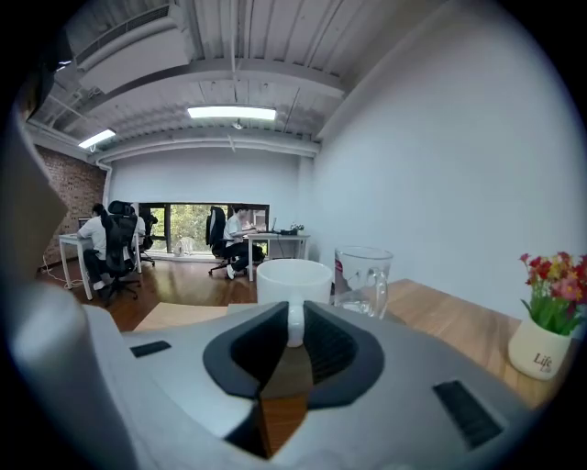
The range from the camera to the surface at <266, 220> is 340 centimeters.
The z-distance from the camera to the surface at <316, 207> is 264 centimeters.
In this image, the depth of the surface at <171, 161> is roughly 261 centimeters.
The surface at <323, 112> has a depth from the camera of 206 centimeters.
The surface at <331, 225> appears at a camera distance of 211 centimeters.
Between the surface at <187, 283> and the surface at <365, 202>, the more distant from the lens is the surface at <187, 283>.
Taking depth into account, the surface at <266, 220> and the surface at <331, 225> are 182 centimeters apart.
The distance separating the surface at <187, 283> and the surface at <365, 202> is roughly 276 centimeters.
